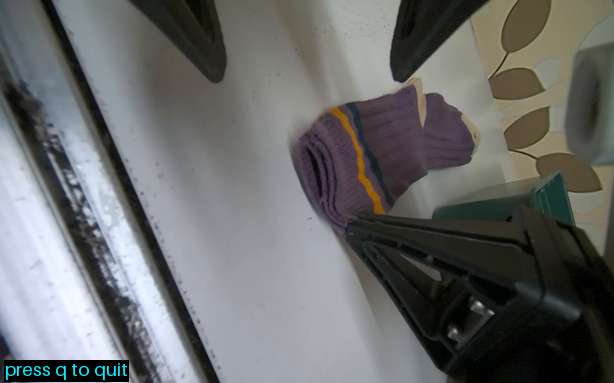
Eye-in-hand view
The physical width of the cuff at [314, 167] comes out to 2.1cm.
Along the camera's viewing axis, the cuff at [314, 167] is 13.8cm out.
